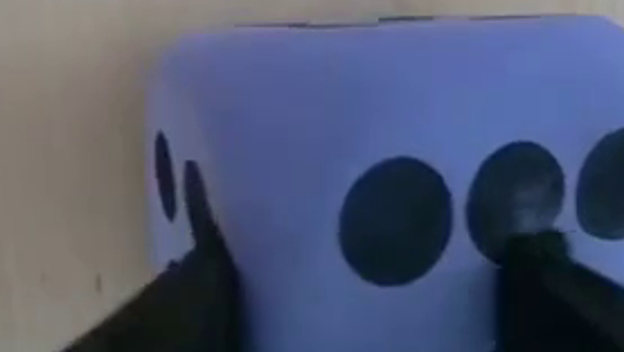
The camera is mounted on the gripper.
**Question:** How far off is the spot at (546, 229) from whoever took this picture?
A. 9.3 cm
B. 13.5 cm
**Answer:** A.

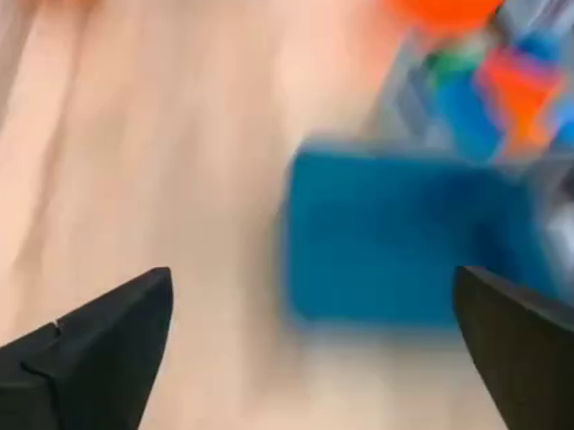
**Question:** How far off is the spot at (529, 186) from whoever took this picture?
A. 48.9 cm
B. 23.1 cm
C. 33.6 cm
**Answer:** C.

